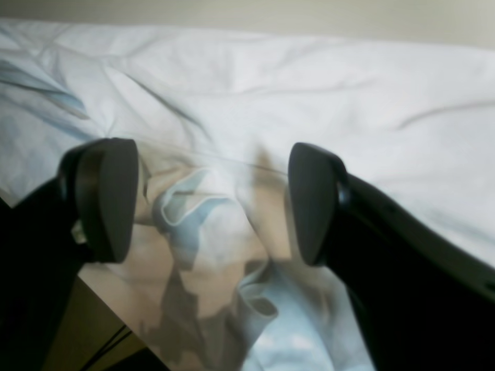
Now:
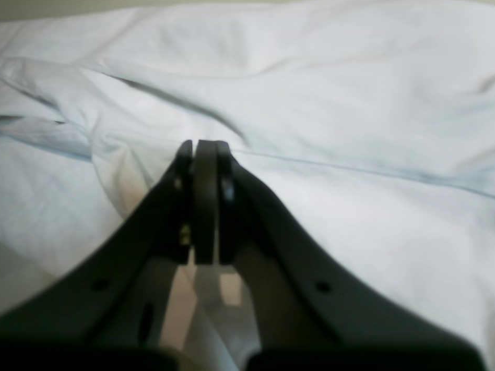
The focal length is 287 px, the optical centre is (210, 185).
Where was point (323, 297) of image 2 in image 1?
on the gripper
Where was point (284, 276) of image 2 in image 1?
on the gripper
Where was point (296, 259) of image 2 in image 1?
on the gripper
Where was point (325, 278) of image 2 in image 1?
on the gripper
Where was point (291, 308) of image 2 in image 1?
on the gripper
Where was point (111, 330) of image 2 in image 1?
on the gripper
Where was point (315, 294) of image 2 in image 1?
on the gripper
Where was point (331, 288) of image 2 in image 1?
on the gripper
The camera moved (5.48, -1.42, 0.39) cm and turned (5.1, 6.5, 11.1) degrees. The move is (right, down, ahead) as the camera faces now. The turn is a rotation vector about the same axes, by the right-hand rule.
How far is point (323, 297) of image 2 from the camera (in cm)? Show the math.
Match in image 1: it moves with the camera, so can't triangulate
Depth ~ 5.5 cm
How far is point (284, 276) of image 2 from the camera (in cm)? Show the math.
Match in image 1: it moves with the camera, so can't triangulate
Depth ~ 6.1 cm
